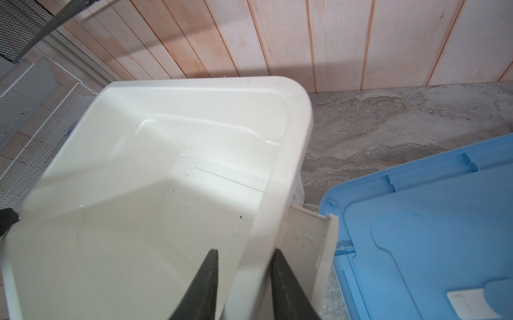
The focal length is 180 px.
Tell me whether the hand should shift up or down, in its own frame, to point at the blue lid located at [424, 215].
down
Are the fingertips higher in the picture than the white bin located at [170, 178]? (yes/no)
no
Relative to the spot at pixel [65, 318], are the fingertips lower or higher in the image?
higher
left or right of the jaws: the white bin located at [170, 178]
left
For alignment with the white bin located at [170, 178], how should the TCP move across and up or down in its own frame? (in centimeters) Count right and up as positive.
-14.6, -11.4
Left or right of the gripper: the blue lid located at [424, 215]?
right
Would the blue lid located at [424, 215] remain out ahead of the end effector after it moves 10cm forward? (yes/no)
no
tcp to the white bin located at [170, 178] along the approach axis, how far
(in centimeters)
24.7
